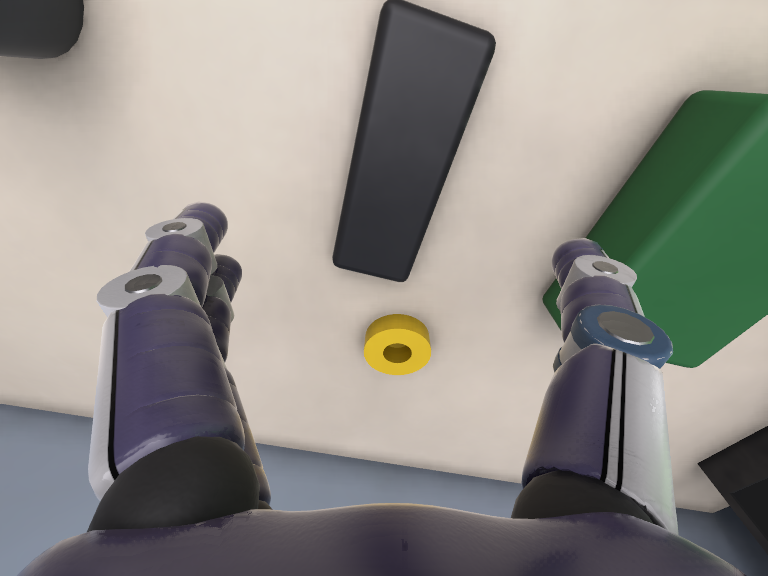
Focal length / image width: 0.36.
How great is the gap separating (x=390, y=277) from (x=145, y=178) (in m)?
0.209

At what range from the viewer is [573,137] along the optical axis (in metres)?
0.214

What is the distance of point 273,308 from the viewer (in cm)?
31.2

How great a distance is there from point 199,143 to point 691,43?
1.066 ft

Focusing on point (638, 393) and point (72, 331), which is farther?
point (72, 331)

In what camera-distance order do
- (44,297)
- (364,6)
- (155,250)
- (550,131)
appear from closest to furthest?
1. (155,250)
2. (364,6)
3. (550,131)
4. (44,297)

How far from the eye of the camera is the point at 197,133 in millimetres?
218

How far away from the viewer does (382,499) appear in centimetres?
45.7

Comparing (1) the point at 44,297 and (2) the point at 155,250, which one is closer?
(2) the point at 155,250

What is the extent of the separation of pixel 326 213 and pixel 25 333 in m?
0.385

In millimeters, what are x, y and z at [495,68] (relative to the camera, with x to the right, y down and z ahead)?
(71, -139, 192)

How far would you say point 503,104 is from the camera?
203 mm

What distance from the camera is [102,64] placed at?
7.70 inches

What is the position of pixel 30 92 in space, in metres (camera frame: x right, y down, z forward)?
(-0.239, -0.132, 0.206)

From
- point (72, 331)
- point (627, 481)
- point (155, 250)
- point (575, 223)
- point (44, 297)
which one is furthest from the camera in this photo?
point (72, 331)

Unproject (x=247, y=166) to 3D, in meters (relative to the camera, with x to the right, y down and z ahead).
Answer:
(-0.104, -0.092, 0.230)

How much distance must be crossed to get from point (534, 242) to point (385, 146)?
5.98 inches

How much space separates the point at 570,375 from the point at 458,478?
0.543m

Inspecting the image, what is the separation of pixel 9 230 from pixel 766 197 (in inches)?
21.98

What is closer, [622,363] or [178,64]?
[622,363]

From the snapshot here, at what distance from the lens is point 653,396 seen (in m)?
0.061

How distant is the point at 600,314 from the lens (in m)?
0.080

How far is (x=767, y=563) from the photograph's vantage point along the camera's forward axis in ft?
1.760
